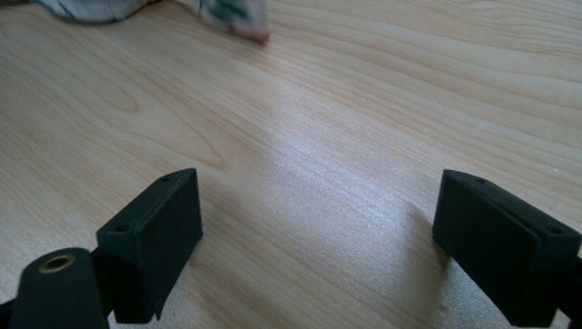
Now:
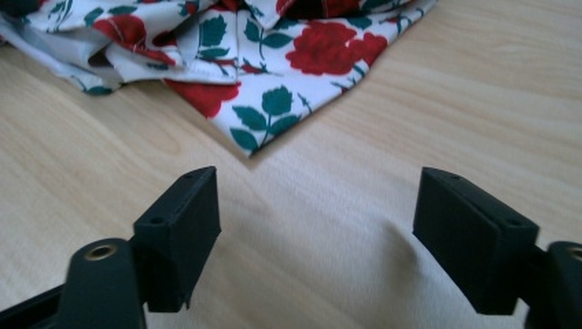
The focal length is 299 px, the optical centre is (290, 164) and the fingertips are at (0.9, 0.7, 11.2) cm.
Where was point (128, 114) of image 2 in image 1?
[87, 76]
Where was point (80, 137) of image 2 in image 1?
[36, 99]
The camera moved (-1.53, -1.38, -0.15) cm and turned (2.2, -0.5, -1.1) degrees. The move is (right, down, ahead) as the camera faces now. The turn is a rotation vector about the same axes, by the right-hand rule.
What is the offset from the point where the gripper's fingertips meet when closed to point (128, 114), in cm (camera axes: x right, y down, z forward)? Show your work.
Same point in image 1: (87, 76)
Lens distortion: small
Without the rotation = (87, 76) rotated by (-2.2, 0.5, 1.1) degrees = (95, 85)
Parallax in x = 95 - 128 = -33 px
Pixels from centre = 95 - 290 = -195 px
Depth = (focal length * move right - pixels from centre * move ahead) / parallax = (299 * (-1.53) - (-195) * (-0.15)) / (-33) = (-457.47 - 29.25) / (-33) = -486.72 / (-33) = 14.7 cm
Right of the camera = (x - centre x) * depth / focal length = (128 - 290) * 14.7 / 299 = -8.0 cm
Down from the camera = (y - centre y) * depth / focal length = (114 - 164) * 14.7 / 299 = -2.5 cm
Offset = (right, down, depth) - fingertips = (-8.0, -2.5, 14.7) - (0.9, 0.7, 11.2) = (-8.9, -3.2, 3.5) cm
Would closing now pinch that exact spot? no
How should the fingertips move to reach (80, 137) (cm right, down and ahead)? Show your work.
Same point in image 1: (36, 99)
Lens distortion: small
Without the rotation = (36, 99) rotated by (-2.2, 0.5, 1.1) degrees = (44, 107)
Parallax in x = 44 - 80 = -36 px
Pixels from centre = 44 - 290 = -246 px
Depth = (focal length * move right - pixels from centre * move ahead) / parallax = (299 * (-1.53) - (-246) * (-0.15)) / (-36) = (-457.47 - 36.9) / (-36) = -494.37 / (-36) = 13.7 cm
Right of the camera = (x - centre x) * depth / focal length = (80 - 290) * 13.7 / 299 = -9.6 cm
Down from the camera = (y - centre y) * depth / focal length = (137 - 164) * 13.7 / 299 = -1.2 cm
Offset = (right, down, depth) - fingertips = (-9.6, -1.2, 13.7) - (0.9, 0.7, 11.2) = (-10.5, -1.9, 2.5) cm
Would closing now pinch that exact spot? no
